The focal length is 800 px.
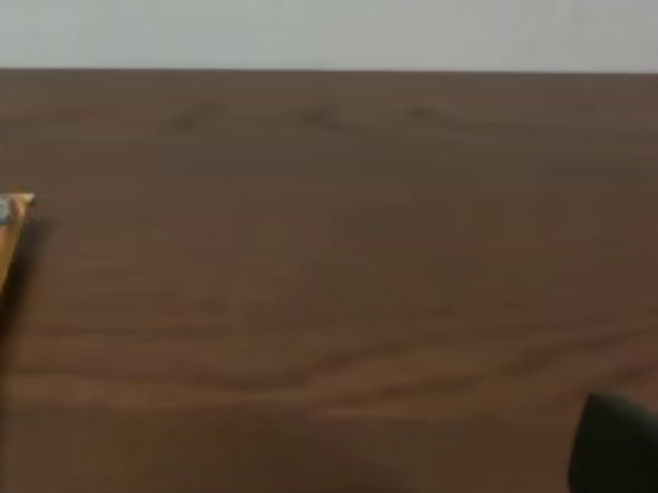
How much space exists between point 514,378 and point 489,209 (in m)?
0.133

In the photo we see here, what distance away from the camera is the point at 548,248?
0.437 metres

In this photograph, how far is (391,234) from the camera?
0.433 meters

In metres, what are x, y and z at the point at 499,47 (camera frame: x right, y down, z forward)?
(0.122, -0.148, 0.621)

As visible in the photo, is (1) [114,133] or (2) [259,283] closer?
(2) [259,283]

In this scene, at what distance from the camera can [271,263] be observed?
1.314 ft

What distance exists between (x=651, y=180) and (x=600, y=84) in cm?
14.0

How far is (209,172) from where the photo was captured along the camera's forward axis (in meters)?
0.468

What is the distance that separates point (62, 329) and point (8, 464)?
7.6 centimetres

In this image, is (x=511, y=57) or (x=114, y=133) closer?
(x=114, y=133)

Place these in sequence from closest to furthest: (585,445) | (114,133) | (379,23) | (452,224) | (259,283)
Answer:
(585,445) → (259,283) → (452,224) → (114,133) → (379,23)

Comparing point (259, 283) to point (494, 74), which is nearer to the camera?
point (259, 283)

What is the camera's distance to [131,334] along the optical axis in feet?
1.134

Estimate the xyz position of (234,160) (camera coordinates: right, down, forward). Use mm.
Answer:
(-58, -52, 482)

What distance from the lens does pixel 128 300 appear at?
0.364 m

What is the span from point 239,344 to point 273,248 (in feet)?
0.246

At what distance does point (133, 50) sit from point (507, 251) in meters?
0.310

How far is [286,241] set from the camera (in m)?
0.418

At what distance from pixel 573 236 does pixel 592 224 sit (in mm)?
20

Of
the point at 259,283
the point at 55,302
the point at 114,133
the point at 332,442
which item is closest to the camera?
the point at 332,442

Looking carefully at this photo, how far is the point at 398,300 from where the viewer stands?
0.388 m

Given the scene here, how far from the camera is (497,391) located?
34.7 cm

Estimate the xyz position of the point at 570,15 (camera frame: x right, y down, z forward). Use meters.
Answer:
(0.170, -0.168, 0.616)
